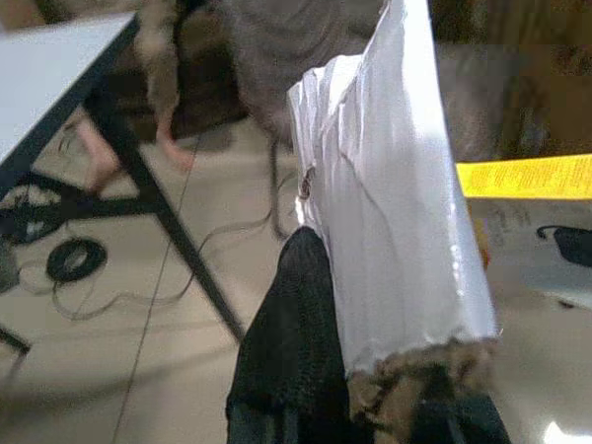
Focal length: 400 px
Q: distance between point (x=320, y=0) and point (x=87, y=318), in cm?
92.6
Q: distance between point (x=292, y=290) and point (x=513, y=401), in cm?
85.8
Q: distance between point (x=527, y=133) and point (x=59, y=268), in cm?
126.2
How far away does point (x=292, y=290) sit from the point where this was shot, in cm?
6.8
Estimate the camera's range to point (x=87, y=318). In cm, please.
100.9
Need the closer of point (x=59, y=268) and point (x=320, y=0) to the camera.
point (x=320, y=0)
